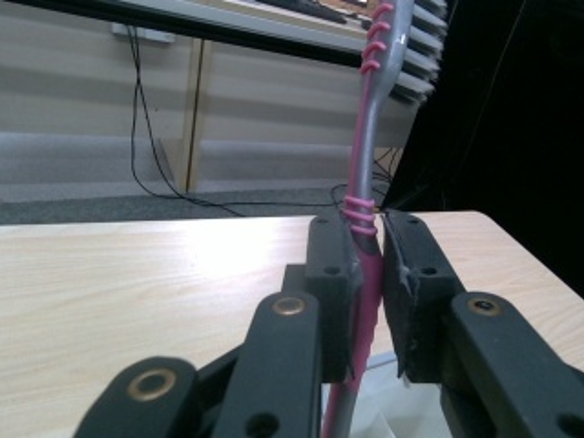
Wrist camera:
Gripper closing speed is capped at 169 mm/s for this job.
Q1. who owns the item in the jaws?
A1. Can't tell from the photo.

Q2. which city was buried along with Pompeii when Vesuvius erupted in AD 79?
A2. Herculaneum

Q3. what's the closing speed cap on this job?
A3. It's capped at 169 mm/s.

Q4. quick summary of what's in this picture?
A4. A dark gripper is holding a pink and grey toothbrush upright over a light wood-look table.

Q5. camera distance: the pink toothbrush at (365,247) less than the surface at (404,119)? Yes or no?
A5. Yes

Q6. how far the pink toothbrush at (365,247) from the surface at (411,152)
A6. ~158.4 cm

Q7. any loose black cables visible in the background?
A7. Yes, thin black cables hang down and run along the floor.

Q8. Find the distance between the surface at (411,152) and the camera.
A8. ~158.4 cm

